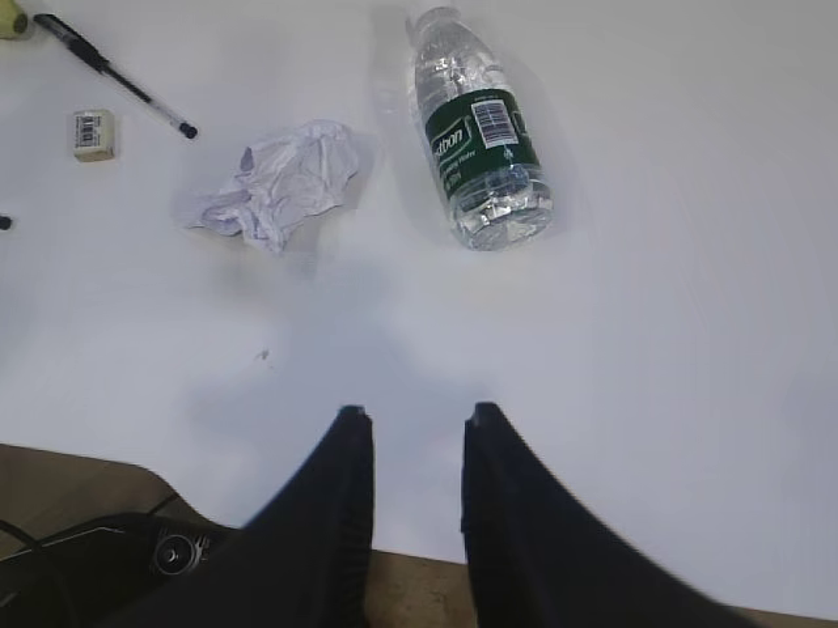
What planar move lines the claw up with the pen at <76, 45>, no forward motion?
Left: 0.227 meters, up: 0.042 meters
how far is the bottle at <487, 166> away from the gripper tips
0.275 meters
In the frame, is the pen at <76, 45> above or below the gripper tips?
Above
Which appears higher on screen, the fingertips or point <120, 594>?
The fingertips
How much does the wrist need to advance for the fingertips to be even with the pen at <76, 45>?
0.385 meters
